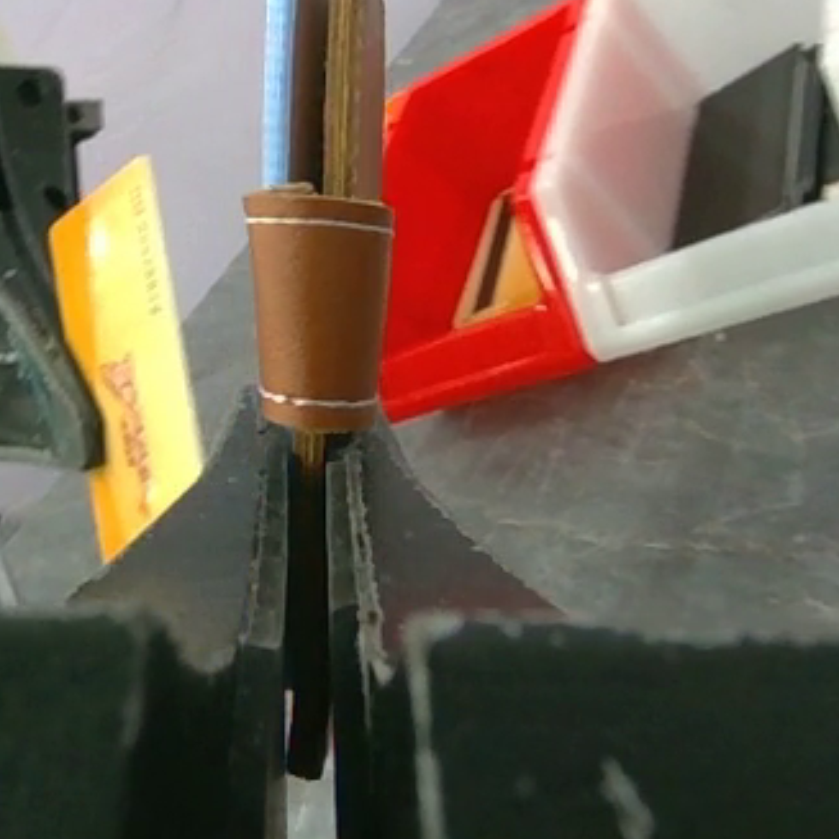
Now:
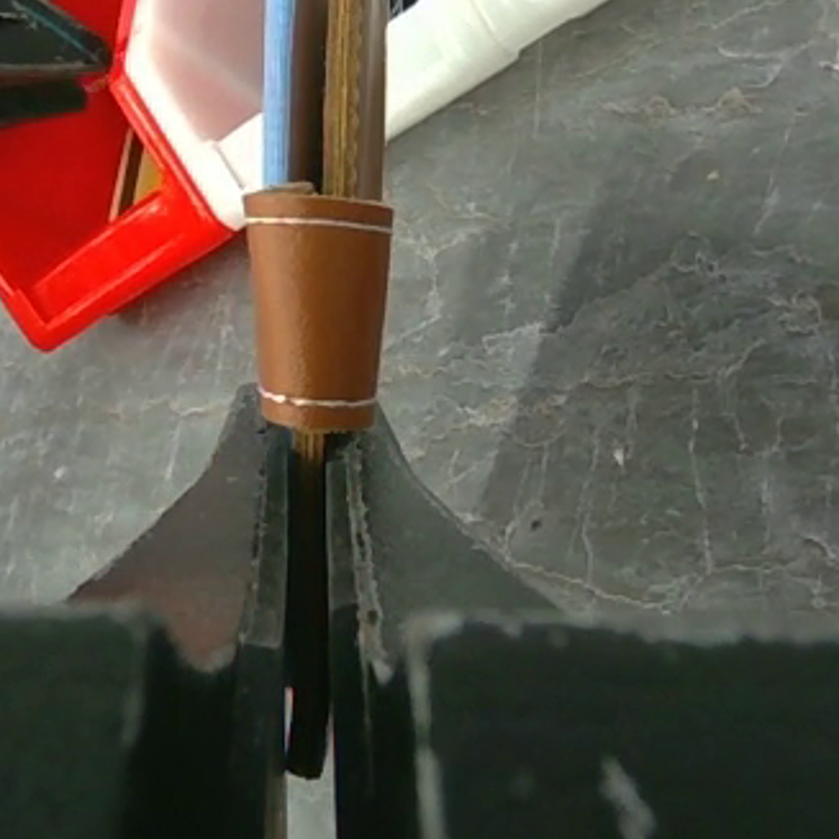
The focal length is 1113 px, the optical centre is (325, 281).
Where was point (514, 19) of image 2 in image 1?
out of view
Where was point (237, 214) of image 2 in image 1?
[603, 348]
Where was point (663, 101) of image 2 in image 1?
out of view
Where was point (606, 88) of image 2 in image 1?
out of view
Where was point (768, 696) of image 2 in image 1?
on the gripper
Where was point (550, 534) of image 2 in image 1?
out of view
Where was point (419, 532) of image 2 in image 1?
on the gripper
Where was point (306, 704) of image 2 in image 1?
on the gripper
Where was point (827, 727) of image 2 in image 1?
on the gripper
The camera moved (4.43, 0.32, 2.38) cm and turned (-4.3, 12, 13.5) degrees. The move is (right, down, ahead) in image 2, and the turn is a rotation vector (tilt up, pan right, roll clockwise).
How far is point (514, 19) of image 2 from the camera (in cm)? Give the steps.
In image 1: out of view, so can't triangulate
Estimated depth ≈ 31.2 cm
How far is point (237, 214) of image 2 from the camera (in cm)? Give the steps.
In image 1: (603, 348)
Lens distortion: small
With the camera's turn undone = (603, 348) rotated by (4.3, -12, -13.5) degrees = (364, 226)
Shift in x = 364 − 237 = 127 px
Pixels from centre = 364 − 325 = 39 px
Depth = (focal length × move right − pixels from centre × move ahead) ÷ shift = (1113 × 4.43 − 39 × 2.38) ÷ 127 = (4930.59 − 92.82) ÷ 127 = 4837.77 ÷ 127 = 38.1 cm
